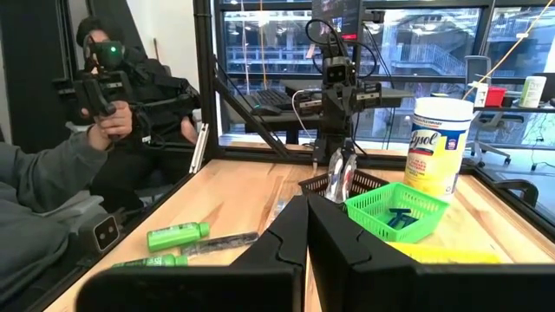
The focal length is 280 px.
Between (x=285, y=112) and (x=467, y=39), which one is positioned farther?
(x=467, y=39)

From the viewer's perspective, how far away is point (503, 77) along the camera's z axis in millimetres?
3306

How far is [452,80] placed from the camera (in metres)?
3.381

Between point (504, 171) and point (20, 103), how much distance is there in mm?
4557

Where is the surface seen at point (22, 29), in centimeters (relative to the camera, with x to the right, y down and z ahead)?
(-198.5, -96.2, 212.3)

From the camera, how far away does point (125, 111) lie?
21.69 inches

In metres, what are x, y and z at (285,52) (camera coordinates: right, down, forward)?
(0.030, -1.282, 3.469)

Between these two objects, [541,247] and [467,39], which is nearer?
[541,247]

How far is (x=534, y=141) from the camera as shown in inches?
128.08

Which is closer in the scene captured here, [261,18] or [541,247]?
[541,247]

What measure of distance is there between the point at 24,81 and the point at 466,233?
3.019 metres

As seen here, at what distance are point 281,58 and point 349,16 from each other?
94.91 inches

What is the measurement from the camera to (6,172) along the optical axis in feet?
2.071

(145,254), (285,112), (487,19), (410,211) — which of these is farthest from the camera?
(487,19)

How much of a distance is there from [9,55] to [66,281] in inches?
107.28

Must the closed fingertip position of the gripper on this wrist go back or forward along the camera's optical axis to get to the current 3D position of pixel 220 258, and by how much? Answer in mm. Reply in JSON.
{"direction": "forward", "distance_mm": 333}

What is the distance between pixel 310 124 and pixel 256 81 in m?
2.677

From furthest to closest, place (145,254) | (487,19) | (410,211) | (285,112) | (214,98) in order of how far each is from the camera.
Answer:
(487,19) → (285,112) → (214,98) → (410,211) → (145,254)

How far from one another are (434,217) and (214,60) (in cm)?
66.1

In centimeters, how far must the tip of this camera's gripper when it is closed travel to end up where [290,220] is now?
3.0

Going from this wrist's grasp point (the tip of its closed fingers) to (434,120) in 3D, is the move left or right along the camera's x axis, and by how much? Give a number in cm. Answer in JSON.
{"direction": "right", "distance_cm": 29.4}

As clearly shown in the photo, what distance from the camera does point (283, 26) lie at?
3.387 meters

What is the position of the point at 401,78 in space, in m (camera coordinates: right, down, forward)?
(1.465, -0.961, 3.460)

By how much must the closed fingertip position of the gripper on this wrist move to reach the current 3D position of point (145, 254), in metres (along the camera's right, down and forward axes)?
(-0.232, 0.139, 0.339)

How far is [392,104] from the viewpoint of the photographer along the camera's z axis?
122.7 cm

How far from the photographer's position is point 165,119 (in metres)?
1.666

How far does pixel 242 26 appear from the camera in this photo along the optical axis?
11.333ft
